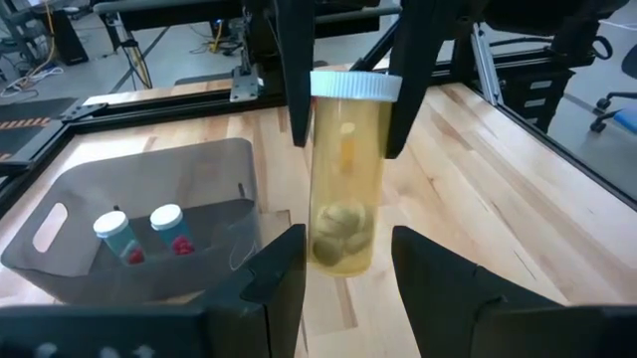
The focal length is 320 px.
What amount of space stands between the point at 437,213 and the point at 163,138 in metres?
0.438

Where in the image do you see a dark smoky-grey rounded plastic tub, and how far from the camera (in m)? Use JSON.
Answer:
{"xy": [199, 168], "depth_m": 0.365}

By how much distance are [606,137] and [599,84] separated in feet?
2.677

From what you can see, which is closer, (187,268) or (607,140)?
(187,268)

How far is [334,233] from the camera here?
86 mm

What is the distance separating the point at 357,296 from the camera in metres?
0.286

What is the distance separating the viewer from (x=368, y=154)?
0.278 ft

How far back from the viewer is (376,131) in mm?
86

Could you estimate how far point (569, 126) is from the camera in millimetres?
2010

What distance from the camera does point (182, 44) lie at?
3.749 meters

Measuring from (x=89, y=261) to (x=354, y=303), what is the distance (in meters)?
0.276

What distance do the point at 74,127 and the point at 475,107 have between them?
0.691m

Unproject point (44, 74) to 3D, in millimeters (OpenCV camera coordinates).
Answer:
(-2916, -1136, 3355)

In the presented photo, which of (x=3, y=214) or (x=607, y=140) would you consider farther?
(x=607, y=140)

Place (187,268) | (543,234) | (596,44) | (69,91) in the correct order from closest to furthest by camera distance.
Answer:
1. (187,268)
2. (543,234)
3. (596,44)
4. (69,91)

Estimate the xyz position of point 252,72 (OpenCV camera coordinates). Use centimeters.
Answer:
(-14.3, -22.7, 66.5)

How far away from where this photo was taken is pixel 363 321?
0.267 metres

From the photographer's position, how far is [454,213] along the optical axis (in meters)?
0.356
